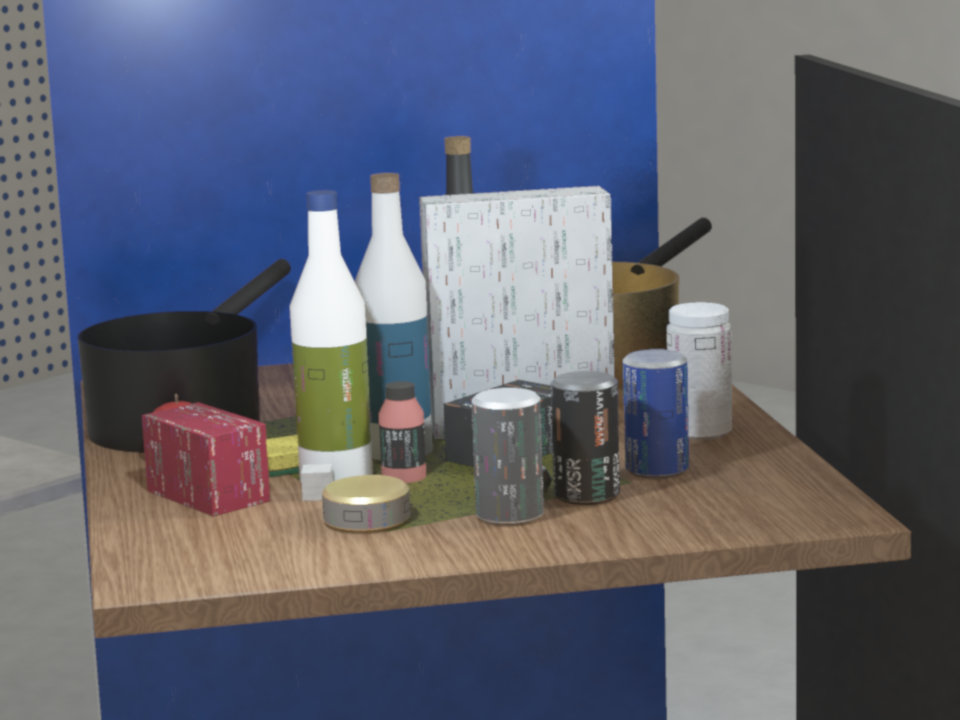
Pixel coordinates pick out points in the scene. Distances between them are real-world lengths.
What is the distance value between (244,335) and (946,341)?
769 mm

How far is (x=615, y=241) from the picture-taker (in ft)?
9.764

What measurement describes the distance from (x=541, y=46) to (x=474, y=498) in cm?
85.1

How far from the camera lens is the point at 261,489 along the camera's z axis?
225.3 cm

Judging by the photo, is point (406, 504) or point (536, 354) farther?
point (536, 354)

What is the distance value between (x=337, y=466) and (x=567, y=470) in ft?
0.807

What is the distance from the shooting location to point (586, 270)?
2.444 m

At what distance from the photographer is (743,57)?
207.61 inches

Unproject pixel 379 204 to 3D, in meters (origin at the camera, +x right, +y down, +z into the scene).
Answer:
(-0.105, -0.163, 2.349)

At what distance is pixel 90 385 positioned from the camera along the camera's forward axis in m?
2.474

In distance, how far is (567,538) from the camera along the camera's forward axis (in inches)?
83.33

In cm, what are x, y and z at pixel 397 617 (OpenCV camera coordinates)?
(-11.2, 34.9, 304.2)

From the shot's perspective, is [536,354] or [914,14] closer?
[536,354]

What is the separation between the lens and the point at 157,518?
2.223 metres

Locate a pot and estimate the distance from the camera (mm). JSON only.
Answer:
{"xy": [171, 372], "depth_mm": 2429}

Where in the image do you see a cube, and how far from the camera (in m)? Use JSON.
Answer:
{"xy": [315, 480], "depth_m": 2.257}

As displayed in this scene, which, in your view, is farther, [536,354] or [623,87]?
[623,87]

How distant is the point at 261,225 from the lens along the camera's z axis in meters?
2.884

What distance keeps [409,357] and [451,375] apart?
0.307 feet
